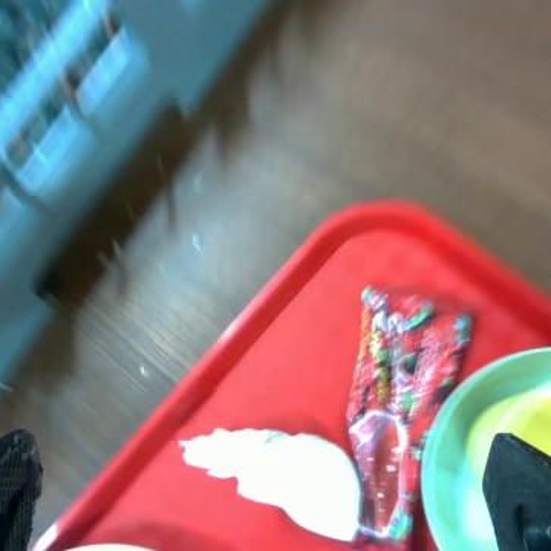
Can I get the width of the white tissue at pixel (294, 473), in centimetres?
around 3.8 centimetres
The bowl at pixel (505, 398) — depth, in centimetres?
around 22.4 centimetres
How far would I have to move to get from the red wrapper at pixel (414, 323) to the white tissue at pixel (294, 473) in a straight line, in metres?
around 0.103 metres
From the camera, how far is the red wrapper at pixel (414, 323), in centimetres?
around 27.5 centimetres
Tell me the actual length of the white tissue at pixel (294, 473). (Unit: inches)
around 3.4 inches
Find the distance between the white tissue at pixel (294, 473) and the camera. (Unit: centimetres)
around 25.2 centimetres
